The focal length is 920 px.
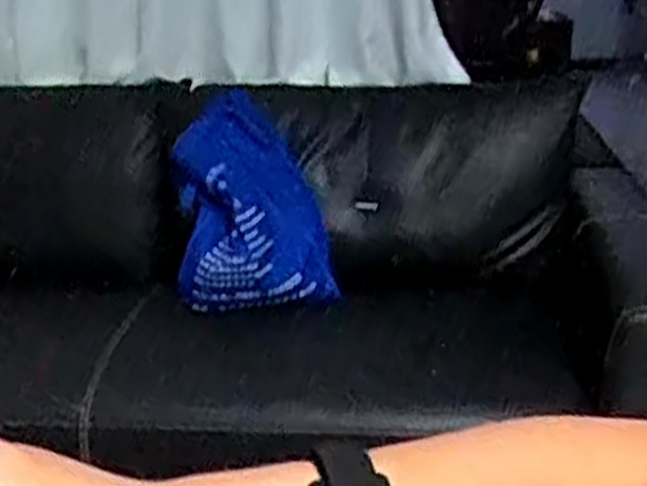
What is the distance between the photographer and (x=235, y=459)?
1576mm

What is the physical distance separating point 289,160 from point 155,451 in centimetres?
67.3

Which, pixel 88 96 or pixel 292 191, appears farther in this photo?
pixel 88 96

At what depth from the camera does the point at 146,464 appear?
5.308ft

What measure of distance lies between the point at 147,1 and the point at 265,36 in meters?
0.263

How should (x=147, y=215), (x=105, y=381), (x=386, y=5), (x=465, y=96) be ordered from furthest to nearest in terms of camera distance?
1. (x=147, y=215)
2. (x=465, y=96)
3. (x=386, y=5)
4. (x=105, y=381)

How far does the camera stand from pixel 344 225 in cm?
202.5

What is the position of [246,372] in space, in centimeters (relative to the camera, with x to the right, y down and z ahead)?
(-14.3, 24.0, 170.4)

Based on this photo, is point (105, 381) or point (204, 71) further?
point (204, 71)

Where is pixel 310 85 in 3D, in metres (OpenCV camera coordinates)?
(-0.028, -0.344, 2.020)

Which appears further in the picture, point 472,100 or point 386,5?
point 472,100

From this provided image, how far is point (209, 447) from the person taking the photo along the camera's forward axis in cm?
158.0

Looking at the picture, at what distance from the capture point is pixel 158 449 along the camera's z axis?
5.276 ft

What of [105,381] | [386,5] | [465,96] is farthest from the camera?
[465,96]

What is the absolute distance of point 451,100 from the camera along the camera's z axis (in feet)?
6.612

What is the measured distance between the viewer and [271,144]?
1.942 metres

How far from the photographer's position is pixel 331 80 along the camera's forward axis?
1.963m

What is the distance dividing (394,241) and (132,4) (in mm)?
765

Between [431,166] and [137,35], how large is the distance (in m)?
0.736

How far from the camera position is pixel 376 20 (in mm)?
1813

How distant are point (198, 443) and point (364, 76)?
2.814ft

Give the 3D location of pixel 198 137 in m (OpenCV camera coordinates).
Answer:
(-0.265, -0.223, 1.947)

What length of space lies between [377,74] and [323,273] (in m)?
0.444
